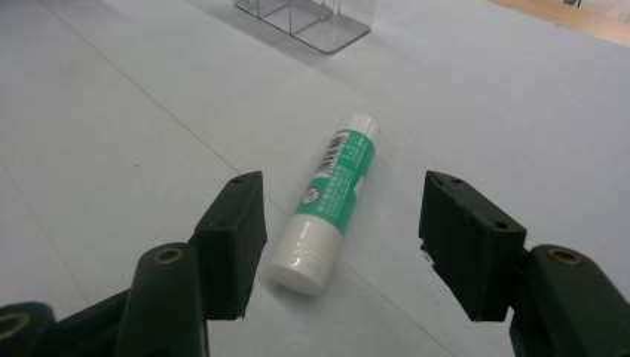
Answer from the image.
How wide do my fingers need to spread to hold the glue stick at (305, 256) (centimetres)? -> 2.3 cm
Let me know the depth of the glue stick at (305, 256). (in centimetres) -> 13.0 cm
